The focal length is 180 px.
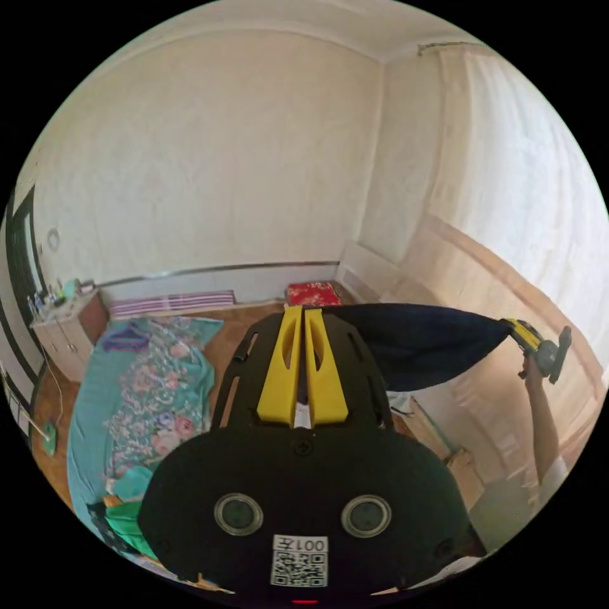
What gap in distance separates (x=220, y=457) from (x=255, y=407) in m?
0.025

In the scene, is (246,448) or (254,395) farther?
(254,395)

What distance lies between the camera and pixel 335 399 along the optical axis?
2.65 inches

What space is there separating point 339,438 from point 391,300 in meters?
1.113

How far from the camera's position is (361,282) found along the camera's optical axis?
50.83 inches

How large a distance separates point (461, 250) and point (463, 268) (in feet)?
0.302

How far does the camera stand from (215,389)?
0.797 m

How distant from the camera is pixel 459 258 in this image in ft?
2.298

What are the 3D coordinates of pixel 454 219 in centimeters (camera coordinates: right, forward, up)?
(81.8, 71.3, 50.7)

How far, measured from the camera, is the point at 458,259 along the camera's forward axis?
0.709 metres

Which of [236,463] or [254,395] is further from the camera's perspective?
[254,395]

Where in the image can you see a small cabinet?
(66, 329)

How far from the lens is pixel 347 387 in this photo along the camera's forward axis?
7.2cm

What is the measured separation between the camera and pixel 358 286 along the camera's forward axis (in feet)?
4.272

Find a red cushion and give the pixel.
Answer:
(311, 294)

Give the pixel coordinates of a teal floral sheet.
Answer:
(144, 393)

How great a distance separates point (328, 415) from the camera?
62 millimetres

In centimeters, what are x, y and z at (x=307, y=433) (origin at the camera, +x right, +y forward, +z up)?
(0.0, 5.1, -4.1)

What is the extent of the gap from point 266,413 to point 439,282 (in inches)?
42.55
